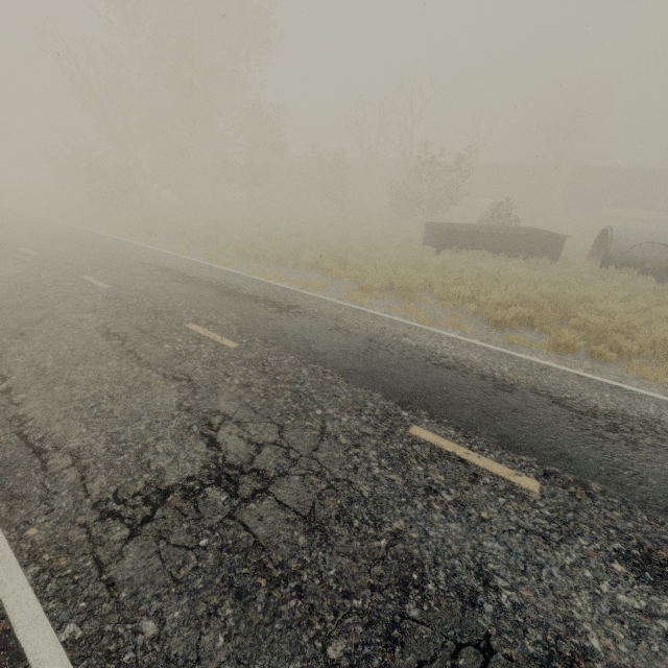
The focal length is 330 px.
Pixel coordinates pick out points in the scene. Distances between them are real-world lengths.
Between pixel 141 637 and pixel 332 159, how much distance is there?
99.7 feet

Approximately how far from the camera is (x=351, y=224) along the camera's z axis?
23156 mm

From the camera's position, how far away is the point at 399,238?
18234 mm

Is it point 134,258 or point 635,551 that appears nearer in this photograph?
point 635,551

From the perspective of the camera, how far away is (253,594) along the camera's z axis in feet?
8.70

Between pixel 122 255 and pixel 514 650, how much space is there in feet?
45.9

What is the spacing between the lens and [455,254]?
14438 millimetres

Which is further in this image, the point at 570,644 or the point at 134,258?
the point at 134,258

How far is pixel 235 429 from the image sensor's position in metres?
4.24

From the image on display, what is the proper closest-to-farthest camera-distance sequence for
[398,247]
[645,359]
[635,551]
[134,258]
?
[635,551] → [645,359] → [134,258] → [398,247]

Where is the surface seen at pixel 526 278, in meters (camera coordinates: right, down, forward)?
(6.58, -1.91, 11.41)

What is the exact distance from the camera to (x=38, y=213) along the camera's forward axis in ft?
69.5

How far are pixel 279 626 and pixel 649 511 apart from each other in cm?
382

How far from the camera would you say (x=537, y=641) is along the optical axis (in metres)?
2.44

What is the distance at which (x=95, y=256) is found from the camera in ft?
37.8

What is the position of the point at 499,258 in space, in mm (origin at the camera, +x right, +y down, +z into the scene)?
(7449, -3407, 15039)

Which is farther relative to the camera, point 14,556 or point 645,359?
point 645,359

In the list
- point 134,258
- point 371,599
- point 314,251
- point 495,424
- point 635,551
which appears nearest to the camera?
point 371,599

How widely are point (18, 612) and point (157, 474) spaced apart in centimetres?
132

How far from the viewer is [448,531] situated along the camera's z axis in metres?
3.15

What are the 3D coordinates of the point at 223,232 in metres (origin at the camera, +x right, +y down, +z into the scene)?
(-5.73, -5.29, 17.38)

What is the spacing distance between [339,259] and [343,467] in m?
10.0

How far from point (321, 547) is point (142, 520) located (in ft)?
5.64
